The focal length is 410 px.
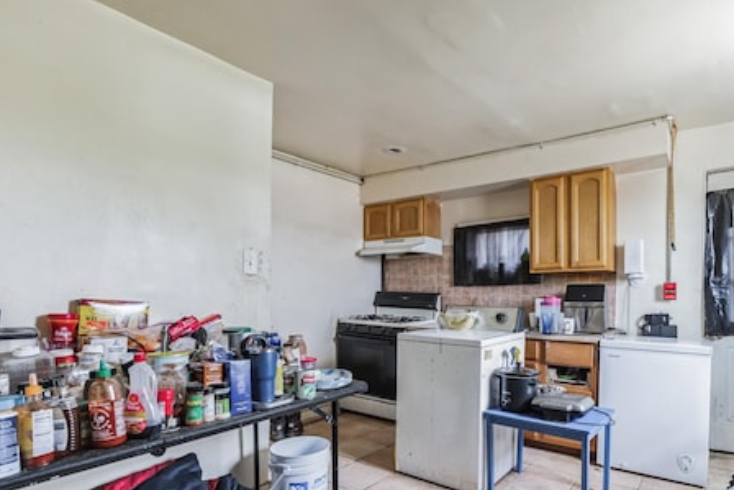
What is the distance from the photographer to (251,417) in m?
1.62

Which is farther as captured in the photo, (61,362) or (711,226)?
(711,226)

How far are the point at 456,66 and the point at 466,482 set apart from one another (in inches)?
96.2

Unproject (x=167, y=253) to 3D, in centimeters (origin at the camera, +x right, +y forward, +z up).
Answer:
(-95, 223, -6)

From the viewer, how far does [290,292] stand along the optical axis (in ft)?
13.3

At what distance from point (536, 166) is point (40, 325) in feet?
11.0

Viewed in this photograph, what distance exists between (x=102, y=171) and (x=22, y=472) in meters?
1.30

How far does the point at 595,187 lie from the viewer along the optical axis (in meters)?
3.18

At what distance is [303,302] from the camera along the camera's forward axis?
4141 mm

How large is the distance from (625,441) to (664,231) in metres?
1.68

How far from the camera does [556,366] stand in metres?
3.04

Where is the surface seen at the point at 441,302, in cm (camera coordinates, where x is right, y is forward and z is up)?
(84, 438, -63)

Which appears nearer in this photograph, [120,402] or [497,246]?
[120,402]

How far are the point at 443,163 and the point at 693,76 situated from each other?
2.17 metres

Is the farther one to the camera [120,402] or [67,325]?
[67,325]

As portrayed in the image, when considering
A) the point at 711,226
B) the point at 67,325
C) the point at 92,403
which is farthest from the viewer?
the point at 711,226

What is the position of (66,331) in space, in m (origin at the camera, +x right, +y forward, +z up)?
(-1.15, 1.80, -0.36)

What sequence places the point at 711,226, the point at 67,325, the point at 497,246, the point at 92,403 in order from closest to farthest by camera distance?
the point at 92,403, the point at 67,325, the point at 711,226, the point at 497,246

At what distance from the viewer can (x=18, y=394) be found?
1419mm

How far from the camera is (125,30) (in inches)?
87.5

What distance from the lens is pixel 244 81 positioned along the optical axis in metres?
2.64

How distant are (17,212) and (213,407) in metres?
1.10

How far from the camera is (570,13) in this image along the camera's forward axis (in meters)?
1.87
